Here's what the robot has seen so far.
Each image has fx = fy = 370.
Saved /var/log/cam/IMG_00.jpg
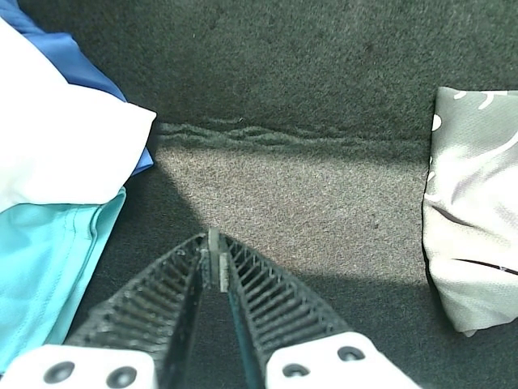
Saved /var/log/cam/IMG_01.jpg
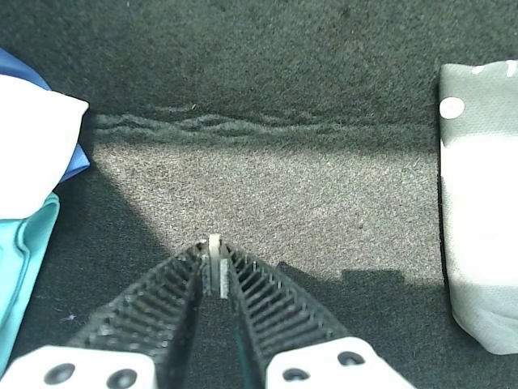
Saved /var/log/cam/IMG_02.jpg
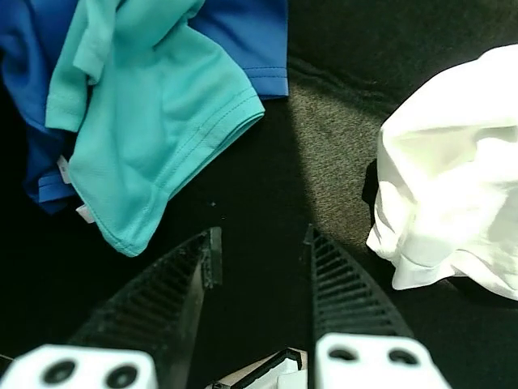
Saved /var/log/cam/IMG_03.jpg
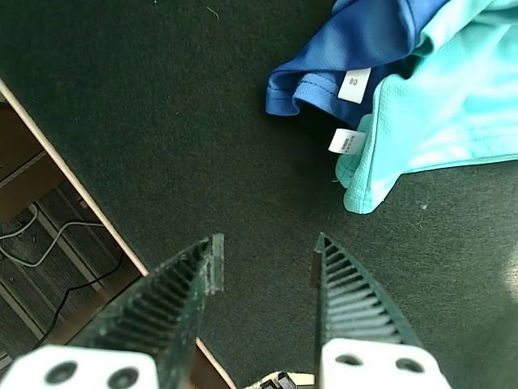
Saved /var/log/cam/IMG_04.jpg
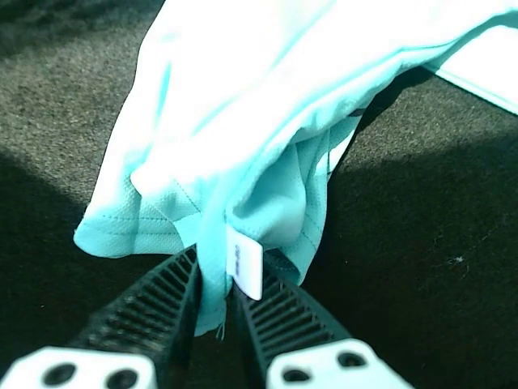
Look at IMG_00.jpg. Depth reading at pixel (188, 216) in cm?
The range from the camera to pixel (188, 216) is 24.1 centimetres.
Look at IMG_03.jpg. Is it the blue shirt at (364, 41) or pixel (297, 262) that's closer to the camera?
Looking at the blue shirt at (364, 41) and pixel (297, 262), what sits nearer the lens is the blue shirt at (364, 41).
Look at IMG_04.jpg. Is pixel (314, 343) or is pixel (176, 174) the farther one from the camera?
When pixel (314, 343) and pixel (176, 174) are compared by camera distance, the farther is pixel (176, 174).
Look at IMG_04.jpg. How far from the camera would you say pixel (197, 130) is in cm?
Seen from the camera, pixel (197, 130) lies at a depth of 13.2 centimetres.
